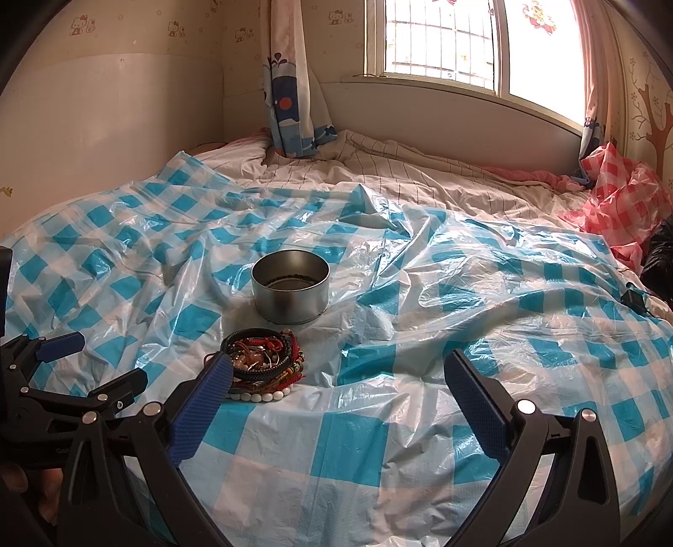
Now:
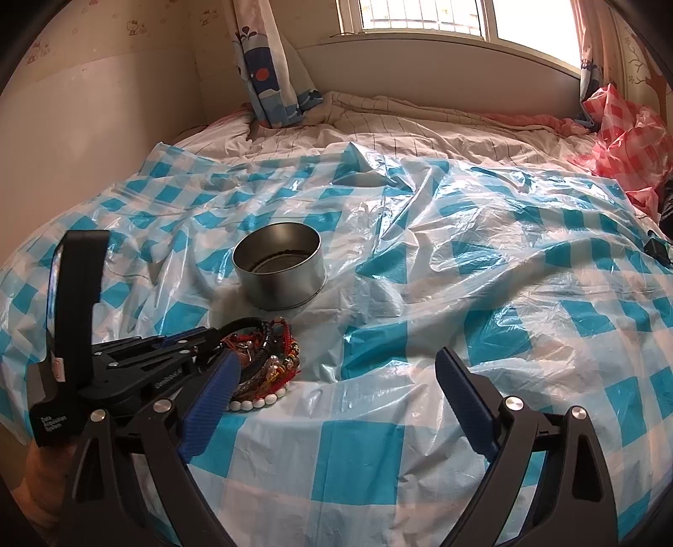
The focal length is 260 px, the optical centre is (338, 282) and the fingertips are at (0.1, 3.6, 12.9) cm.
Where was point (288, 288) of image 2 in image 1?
[298, 306]
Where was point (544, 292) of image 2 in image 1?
[515, 331]
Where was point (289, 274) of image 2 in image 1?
[300, 295]
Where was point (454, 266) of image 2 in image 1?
[439, 304]
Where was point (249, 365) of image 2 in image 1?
[261, 365]
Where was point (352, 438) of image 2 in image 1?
[347, 427]
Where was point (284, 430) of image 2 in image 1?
[290, 417]
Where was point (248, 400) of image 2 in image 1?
[258, 394]
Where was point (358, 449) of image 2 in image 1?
[351, 436]
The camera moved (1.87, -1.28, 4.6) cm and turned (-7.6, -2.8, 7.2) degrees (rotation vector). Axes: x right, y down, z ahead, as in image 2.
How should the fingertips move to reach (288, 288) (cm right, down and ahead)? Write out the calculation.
Match in image 1: (298, 306)
Lens distortion: small
Without the rotation = (298, 306) rotated by (7.6, 2.8, -7.2) degrees = (312, 275)
Shift in x = 312 - 288 = 24 px
Pixels from centre = 312 - 338 = -26 px
Depth = (focal length * move right - pixels from centre * move ahead) / shift = (260 * 1.87 - (-26) * 4.6) / 24 = (486.2 - (-119.6)) / 24 = 605.8 / 24 = 25.2 cm
Right of the camera = (x - centre x) * depth / focal length = (288 - 338) * 25.2 / 260 = -4.8 cm
Down from the camera = (y - centre y) * depth / focal length = (288 - 282) * 25.2 / 260 = 0.6 cm
From the fingertips = (right, down, depth) - fingertips = (-4.8, 0.6, 25.2) - (0.1, 3.6, 12.9) = (-4.9, -3.0, 12.3) cm
Between the fingers? no
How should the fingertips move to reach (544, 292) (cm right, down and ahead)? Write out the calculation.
Match in image 1: (515, 331)
Lens distortion: too large to triangulate
Estimated depth ≈ 20.1 cm
Right of the camera ≈ 20.9 cm
Down from the camera ≈ 1.0 cm
From the fingertips = (right, down, depth) - fingertips = (20.9, 1.0, 20.1) - (0.1, 3.6, 12.9) = (20.8, -2.6, 7.2) cm
Between the fingers? no
